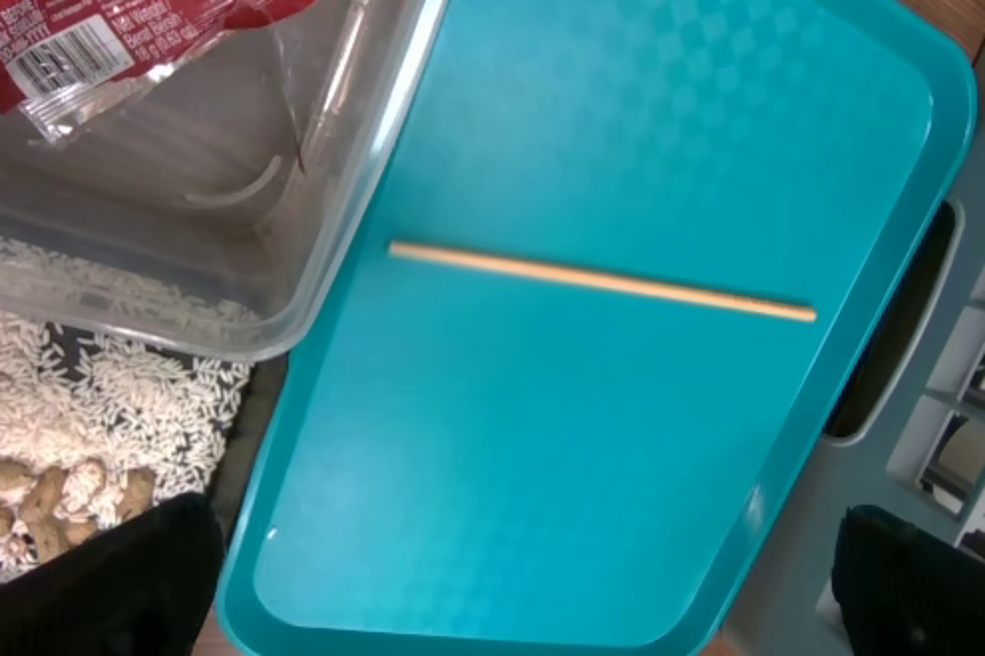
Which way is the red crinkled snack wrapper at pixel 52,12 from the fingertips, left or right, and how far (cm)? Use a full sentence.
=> The lateral move that lines the hand up with the red crinkled snack wrapper at pixel 52,12 is 14.5 centimetres to the left.
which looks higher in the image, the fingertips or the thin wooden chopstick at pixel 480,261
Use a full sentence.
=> The thin wooden chopstick at pixel 480,261 is higher in the image.
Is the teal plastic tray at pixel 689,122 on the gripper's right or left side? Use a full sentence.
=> The teal plastic tray at pixel 689,122 lies to the gripper's right.
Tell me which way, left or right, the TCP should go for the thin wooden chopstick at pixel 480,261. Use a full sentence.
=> Relative to the gripper, the thin wooden chopstick at pixel 480,261 is on the left.
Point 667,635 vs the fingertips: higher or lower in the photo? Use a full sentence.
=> Point 667,635 is lower in the photo.
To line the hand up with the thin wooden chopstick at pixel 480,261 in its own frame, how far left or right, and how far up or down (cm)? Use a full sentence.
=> The alignment correction needed for the thin wooden chopstick at pixel 480,261 in the gripper's frame is 2.2 centimetres to the left and 4.4 centimetres down.
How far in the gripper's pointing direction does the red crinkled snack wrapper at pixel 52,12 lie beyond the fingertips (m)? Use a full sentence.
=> The approach depth from the fingertips to the red crinkled snack wrapper at pixel 52,12 is about 0.143 metres.
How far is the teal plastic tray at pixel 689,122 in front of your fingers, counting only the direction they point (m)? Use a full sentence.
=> The forward offset of the teal plastic tray at pixel 689,122 from the gripper's fingertips along the gripper's pointing direction is 0.248 metres.
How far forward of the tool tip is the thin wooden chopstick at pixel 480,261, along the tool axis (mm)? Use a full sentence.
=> The approach-axis offset between the TCP and the thin wooden chopstick at pixel 480,261 is 207 millimetres.
